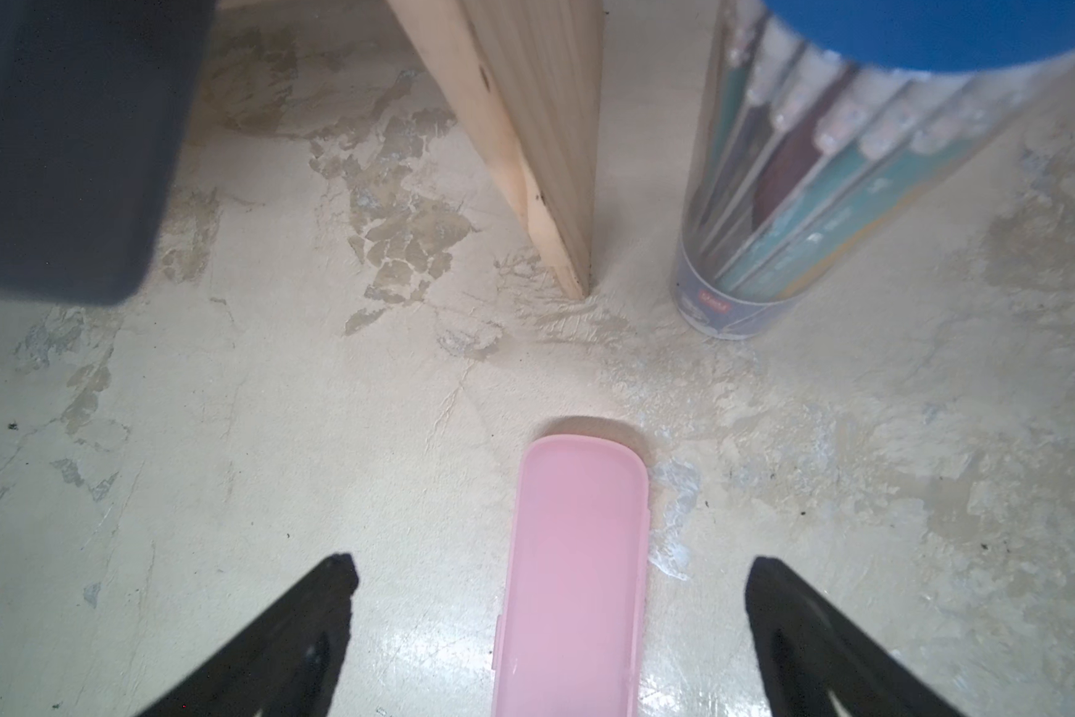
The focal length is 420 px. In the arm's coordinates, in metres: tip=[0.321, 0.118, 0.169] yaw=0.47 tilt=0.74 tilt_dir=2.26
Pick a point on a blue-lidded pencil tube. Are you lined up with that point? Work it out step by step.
Blue-lidded pencil tube: pixel (830, 173)
Spot straight below the gripper: (605, 514)
Gap right in the image ~ 0.064 m
Gap up in the image ~ 0.083 m
Image right, in the arm's axes = (cos(yaw), sin(yaw)) = (cos(0.47), sin(0.47)) = (0.892, 0.453)
Image up, in the arm's axes = (-sin(yaw), cos(yaw)) = (-0.453, 0.892)
Move = gap right * image right + gap up * image up = 0.064 * (0.892, 0.453) + 0.083 * (-0.453, 0.892) = (0.019, 0.103) m
Target = tip + move = (0.321, 0.118) + (0.019, 0.103) = (0.340, 0.221) m
Length of the move = sqrt(0.019**2 + 0.103**2) = 0.105 m
Lined up (within 0.02 m)? 0.105 >= 0.02, so no
